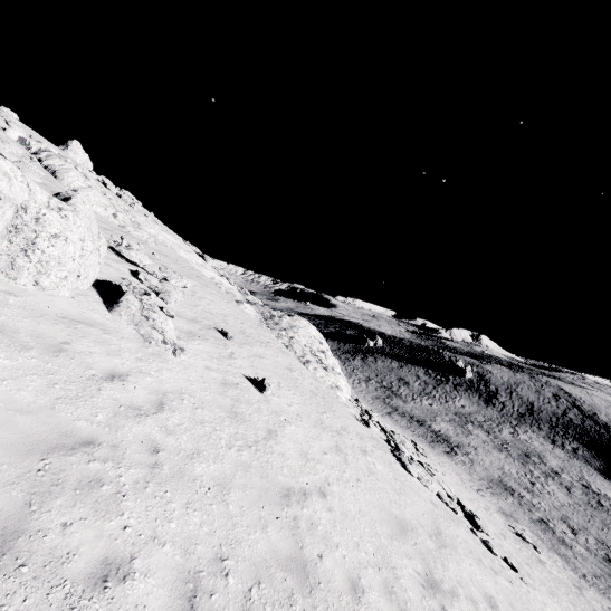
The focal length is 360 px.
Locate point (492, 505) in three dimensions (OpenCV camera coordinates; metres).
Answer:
(15.67, 16.97, 29.79)

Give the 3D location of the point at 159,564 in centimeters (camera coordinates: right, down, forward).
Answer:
(-185, 328, 426)

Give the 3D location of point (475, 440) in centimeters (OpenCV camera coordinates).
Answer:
(2485, 2007, 5238)

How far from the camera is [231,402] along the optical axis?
9600 millimetres

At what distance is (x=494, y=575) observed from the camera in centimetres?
1123

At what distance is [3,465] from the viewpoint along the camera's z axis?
4185mm

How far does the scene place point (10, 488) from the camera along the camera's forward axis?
3.98 meters

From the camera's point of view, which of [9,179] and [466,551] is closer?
[9,179]

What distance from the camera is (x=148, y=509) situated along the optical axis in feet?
16.0

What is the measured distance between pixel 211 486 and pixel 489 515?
26.9 meters

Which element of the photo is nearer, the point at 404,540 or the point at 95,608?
the point at 95,608

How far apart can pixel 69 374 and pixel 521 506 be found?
1659 inches

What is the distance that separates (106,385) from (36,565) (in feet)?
12.3

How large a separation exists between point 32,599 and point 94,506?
1.25 metres

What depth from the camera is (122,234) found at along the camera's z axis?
18.6 meters

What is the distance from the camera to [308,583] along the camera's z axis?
17.7ft

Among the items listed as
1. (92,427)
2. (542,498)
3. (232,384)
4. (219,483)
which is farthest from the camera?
(542,498)

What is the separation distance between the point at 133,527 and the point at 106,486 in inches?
28.6

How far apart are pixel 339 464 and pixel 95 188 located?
20.6 m

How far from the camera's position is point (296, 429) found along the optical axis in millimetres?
10796

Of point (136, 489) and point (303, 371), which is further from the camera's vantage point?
point (303, 371)

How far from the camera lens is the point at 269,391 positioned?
11779mm

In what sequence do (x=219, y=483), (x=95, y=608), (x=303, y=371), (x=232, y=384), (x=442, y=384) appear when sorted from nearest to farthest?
(x=95, y=608) → (x=219, y=483) → (x=232, y=384) → (x=303, y=371) → (x=442, y=384)
